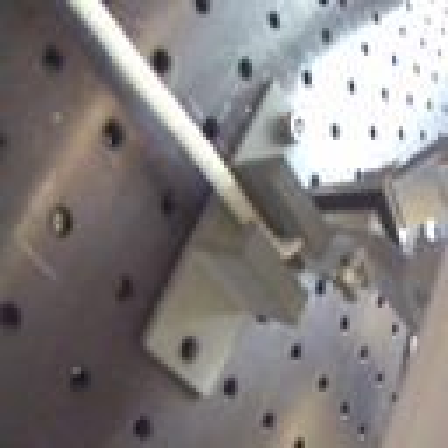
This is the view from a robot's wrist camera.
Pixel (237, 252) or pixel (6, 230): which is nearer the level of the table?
Pixel (6, 230) is lower.
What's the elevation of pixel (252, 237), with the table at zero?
It's 30 mm up.
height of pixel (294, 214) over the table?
It's 28 mm up.
